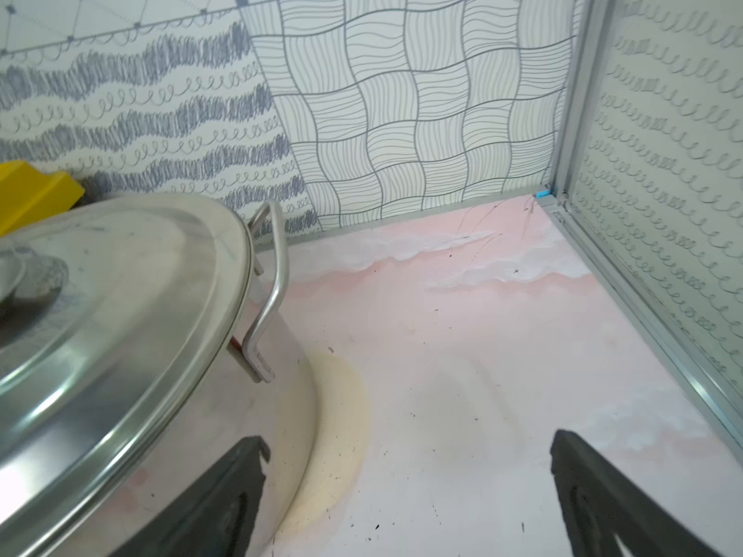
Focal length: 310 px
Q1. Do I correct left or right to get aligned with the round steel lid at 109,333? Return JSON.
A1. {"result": "left"}

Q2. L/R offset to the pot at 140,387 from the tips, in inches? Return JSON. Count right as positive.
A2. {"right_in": -4.6}

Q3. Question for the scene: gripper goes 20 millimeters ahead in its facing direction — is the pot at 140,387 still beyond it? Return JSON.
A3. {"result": true}

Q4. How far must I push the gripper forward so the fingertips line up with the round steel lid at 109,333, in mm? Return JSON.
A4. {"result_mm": 59}

